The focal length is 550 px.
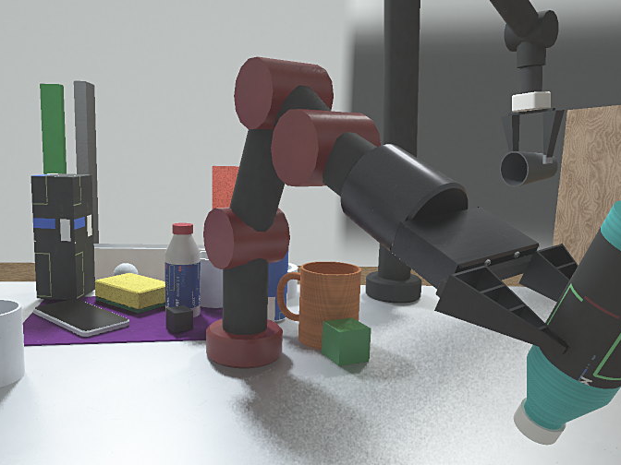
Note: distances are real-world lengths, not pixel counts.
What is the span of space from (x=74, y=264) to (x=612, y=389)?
74.8 centimetres

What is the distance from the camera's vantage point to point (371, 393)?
58.6 cm

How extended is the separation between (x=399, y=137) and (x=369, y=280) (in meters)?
0.25

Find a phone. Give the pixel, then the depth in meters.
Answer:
(81, 317), 0.749 meters

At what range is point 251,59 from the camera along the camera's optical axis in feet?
1.79

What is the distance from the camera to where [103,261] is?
91.00 inches

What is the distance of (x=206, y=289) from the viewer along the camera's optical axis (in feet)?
2.77

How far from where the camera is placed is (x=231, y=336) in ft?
2.09

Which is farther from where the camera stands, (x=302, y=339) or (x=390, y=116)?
(x=390, y=116)

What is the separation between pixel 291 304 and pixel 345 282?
8.79 inches

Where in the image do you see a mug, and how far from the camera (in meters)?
(322,297), 0.692 meters

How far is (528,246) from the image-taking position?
41.1 centimetres

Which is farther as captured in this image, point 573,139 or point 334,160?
point 573,139

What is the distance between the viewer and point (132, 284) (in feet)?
2.75

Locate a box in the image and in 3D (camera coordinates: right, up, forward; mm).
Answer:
[63, 235], at (-386, -5, 835)

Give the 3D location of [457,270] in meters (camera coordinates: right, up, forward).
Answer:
(0.096, -0.025, 0.366)

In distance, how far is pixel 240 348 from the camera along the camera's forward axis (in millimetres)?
625

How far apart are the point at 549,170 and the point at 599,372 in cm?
95.7

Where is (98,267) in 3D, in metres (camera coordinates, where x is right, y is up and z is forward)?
(-0.913, -0.150, 2.313)
